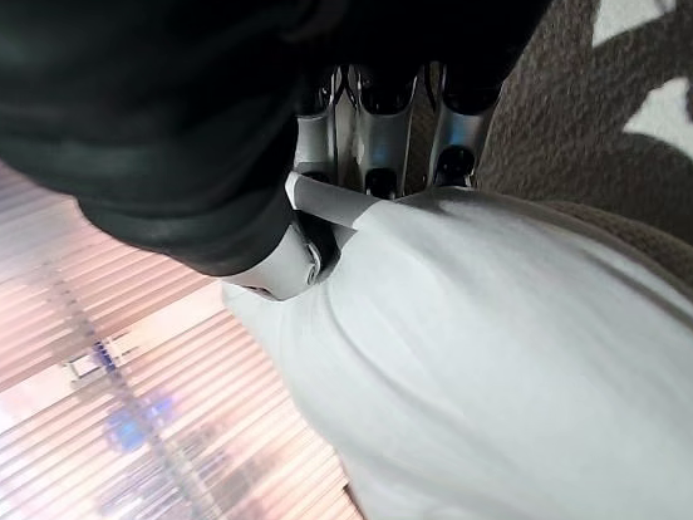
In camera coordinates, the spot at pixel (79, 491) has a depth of 77.0 cm.
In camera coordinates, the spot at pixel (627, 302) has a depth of 9.7 cm.
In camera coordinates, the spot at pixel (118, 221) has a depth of 7.2 cm.
